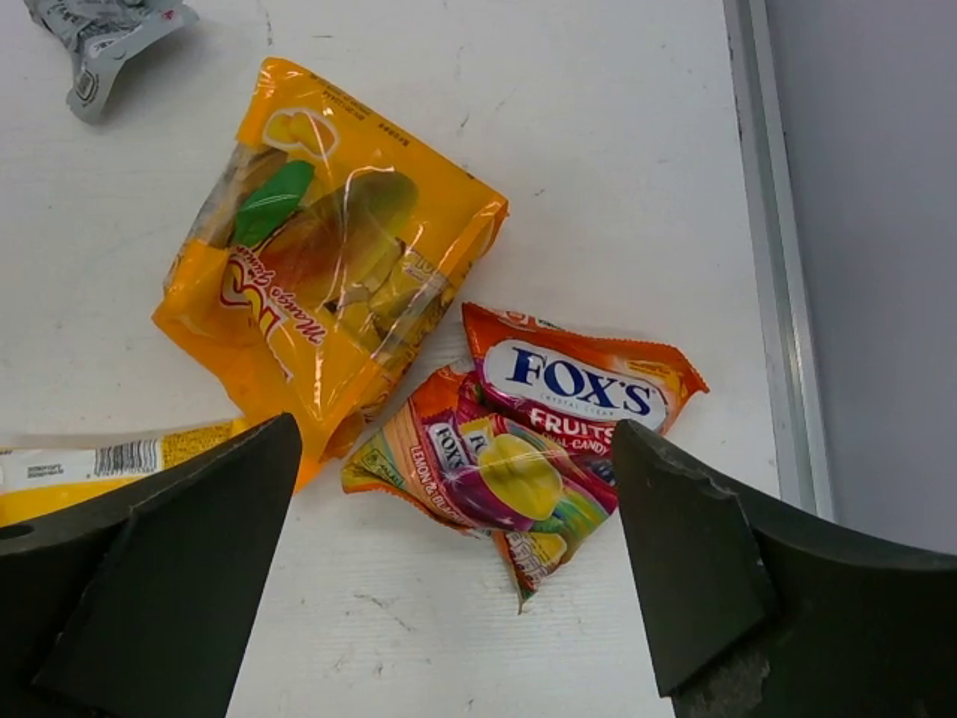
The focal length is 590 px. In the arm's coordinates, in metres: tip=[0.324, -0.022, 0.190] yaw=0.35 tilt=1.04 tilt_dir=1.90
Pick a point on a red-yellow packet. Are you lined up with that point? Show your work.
Red-yellow packet: pixel (531, 440)
Spot straight below the gripper: (455, 443)
Gap right in the picture ≈ 0.035 m
Gap up in the picture ≈ 0.002 m
Picture right, in the arm's axes = (cos(yaw), sin(yaw)) = (cos(0.35), sin(0.35)) = (0.939, 0.343)
Picture up, in the arm's axes = (-sin(yaw), cos(yaw)) = (-0.343, 0.939)
Move = gap right * picture right + gap up * picture up = 0.035 * (0.939, 0.343) + 0.002 * (-0.343, 0.939) = (0.032, 0.014) m
Target = tip + move = (0.324, -0.022) + (0.032, 0.014) = (0.356, -0.008) m
Distance to move = sqrt(0.032^2 + 0.014^2) = 0.035 m
Lined up (within 0.02 m)? 0.035 >= 0.02, so no
